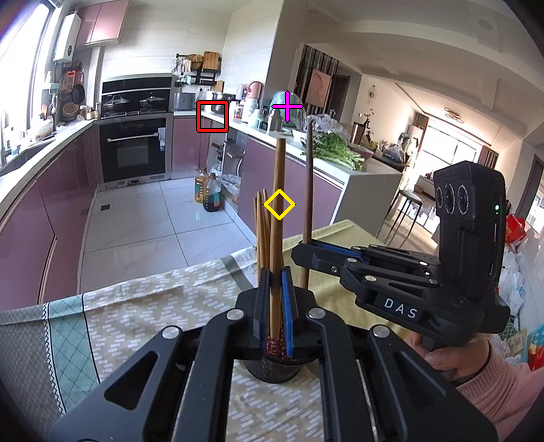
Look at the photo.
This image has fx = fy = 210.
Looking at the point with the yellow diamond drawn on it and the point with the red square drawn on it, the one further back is the point with the red square drawn on it.
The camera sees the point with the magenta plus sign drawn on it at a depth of 153cm.
